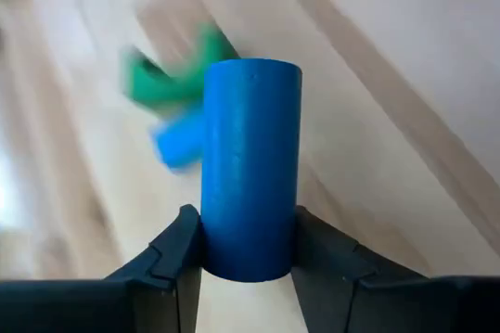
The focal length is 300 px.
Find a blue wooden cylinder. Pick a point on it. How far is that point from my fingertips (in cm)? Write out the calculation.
Where the fingertips would meet: at (242, 222), depth: about 11.0 cm
Blue wooden cylinder: at (250, 168), depth: about 8.4 cm
Ahead = object depth - fingertip depth = 8.4 - 11.0 = -2.6 cm
Right of the fingertips: about 0.0 cm
Down from the fingertips: about -1.9 cm
Distance = sqrt(ahead^2 + right^2 + down^2) = sqrt((-2.6)^2 + 0.0^2 + (-1.9)^2) = 3.2 cm
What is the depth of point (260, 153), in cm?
8.3
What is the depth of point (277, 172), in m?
0.09
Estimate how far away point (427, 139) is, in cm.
13.5
